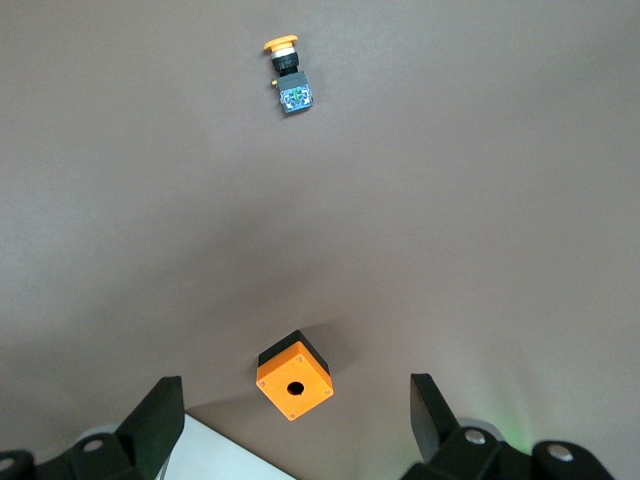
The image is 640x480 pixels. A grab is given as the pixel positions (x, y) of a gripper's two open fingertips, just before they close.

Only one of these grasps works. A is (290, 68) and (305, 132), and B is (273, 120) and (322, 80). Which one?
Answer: B

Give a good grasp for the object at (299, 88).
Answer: [[262, 83], [312, 70]]

